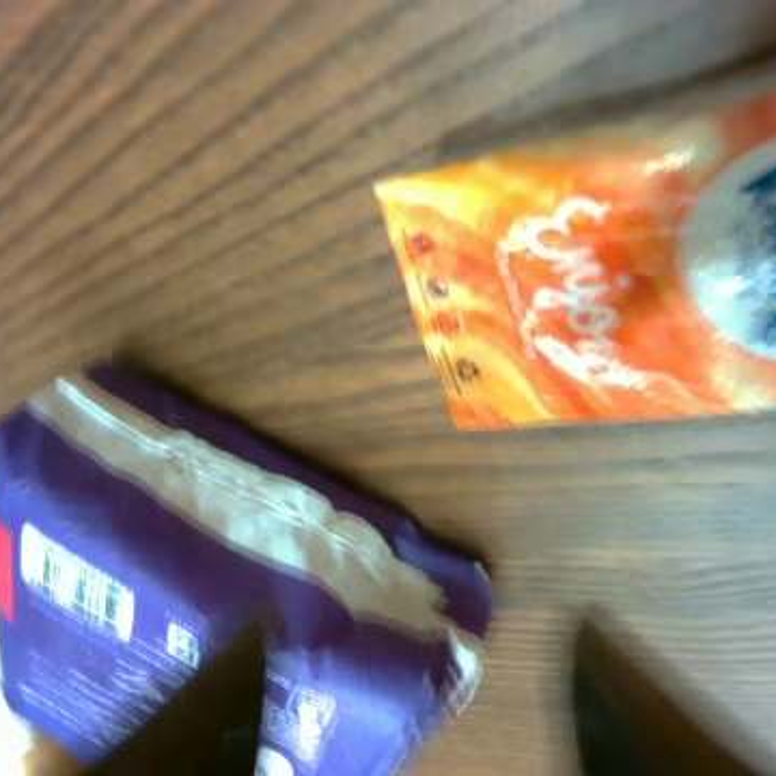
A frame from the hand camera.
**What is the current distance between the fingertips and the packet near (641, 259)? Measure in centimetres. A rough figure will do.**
7 cm

